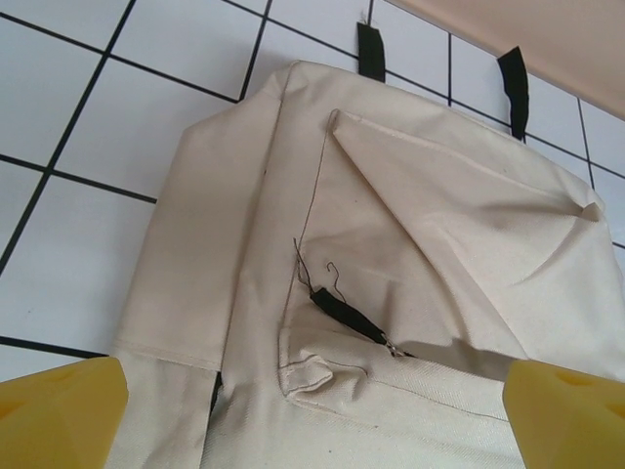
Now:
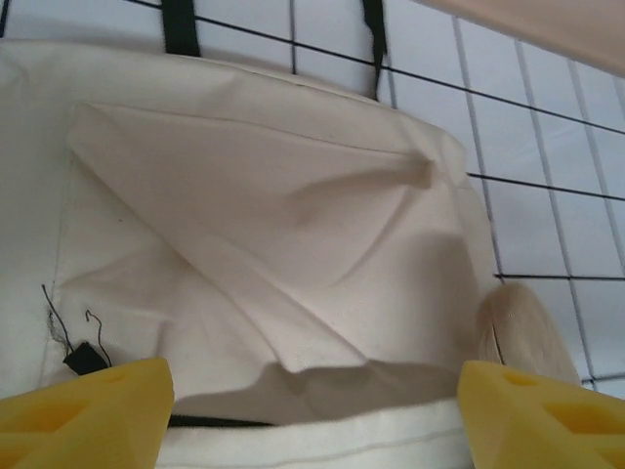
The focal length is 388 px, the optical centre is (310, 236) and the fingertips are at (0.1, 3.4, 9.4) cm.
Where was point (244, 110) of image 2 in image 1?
[447, 138]
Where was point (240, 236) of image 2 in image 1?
[451, 227]
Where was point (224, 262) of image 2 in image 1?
[438, 245]
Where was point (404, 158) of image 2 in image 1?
[560, 199]
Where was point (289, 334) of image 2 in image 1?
[480, 315]
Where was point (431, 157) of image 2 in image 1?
[580, 204]
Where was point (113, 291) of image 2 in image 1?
[348, 253]
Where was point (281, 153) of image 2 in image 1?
[472, 175]
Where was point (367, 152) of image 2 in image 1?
[531, 189]
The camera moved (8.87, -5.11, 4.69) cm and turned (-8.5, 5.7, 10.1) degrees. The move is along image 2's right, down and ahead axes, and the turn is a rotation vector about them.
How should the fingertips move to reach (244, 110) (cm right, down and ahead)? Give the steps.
Same point in image 1: (447, 138)
Lens distortion: small
Corrected for the turn = (447, 138) rotated by (8.5, -5.7, -10.1) degrees = (387, 58)
Parallax in x = 387 - 244 = 143 px
Pixels from centre = 387 - 310 = 77 px
Depth = (focal length · move right - pixels from centre · move ahead) / parallax = (388 · 8.87 - 77 · 4.69) / 143 = (3441.56 - 361.13) / 143 = 3080.43 / 143 = 21.5 cm
Right of the camera = (x - centre x) · depth / focal length = (244 - 310) · 21.5 / 388 = -3.7 cm
Down from the camera = (y - centre y) · depth / focal length = (110 - 236) · 21.5 / 388 = -7.0 cm
From the fingertips = (right, down, depth) - fingertips = (-3.7, -7.0, 21.5) - (0.1, 3.4, 9.4) = (-3.8, -10.4, 12.1) cm
Would the fingertips close on that exact spot? no
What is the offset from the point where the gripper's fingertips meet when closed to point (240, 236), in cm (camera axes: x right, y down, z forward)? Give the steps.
Same point in image 1: (451, 227)
Lens distortion: small
Corrected for the turn = (451, 227) rotated by (8.5, -5.7, -10.1) degrees = (402, 149)
Parallax in x = 402 - 240 = 162 px
Pixels from centre = 402 - 310 = 92 px
Depth = (focal length · move right - pixels from centre · move ahead) / parallax = (388 · 8.87 - 92 · 4.69) / 162 = (3441.56 - 431.48) / 162 = 3010.08 / 162 = 18.6 cm
Right of the camera = (x - centre x) · depth / focal length = (240 - 310) · 18.6 / 388 = -3.4 cm
Down from the camera = (y - centre y) · depth / focal length = (236 - 236) · 18.6 / 388 = 0.0 cm
From the fingertips = (right, down, depth) - fingertips = (-3.4, 0.0, 18.6) - (0.1, 3.4, 9.4) = (-3.5, -3.4, 9.2) cm
Would the fingertips close on that exact spot? no
